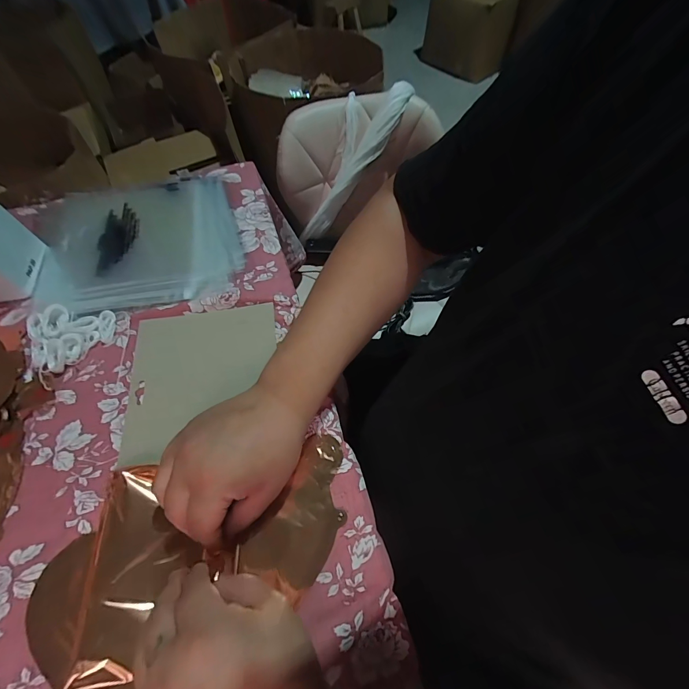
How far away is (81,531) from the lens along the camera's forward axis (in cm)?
31.9

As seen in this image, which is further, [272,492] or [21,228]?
[21,228]

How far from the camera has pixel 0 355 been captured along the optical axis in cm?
40.1

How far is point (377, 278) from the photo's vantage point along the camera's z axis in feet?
1.187

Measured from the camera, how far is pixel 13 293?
0.438 metres

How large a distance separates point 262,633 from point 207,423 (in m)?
0.147

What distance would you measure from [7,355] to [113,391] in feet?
0.456

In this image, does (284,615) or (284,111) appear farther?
(284,111)

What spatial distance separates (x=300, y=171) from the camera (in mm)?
814

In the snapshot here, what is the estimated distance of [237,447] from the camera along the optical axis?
0.878 ft

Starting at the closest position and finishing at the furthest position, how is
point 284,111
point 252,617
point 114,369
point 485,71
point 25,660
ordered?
point 252,617
point 25,660
point 114,369
point 284,111
point 485,71

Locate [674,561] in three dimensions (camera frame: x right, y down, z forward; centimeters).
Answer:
(14.8, 9.7, 15.7)

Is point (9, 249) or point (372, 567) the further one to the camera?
point (9, 249)

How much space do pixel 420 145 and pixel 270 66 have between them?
0.791 metres

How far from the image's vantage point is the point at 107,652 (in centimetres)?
27.0

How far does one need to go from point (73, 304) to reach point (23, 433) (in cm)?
15.3

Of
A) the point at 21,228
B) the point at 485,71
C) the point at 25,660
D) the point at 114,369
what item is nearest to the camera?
the point at 25,660

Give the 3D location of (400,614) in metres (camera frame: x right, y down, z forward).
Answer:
(0.046, 0.223, 0.289)

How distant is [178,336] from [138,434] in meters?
0.119

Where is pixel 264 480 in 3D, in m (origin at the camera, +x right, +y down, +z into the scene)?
(-0.064, 0.108, 0.278)

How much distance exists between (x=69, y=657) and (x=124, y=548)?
7.6 centimetres

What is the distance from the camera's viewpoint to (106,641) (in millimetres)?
272

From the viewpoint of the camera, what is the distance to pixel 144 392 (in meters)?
0.388
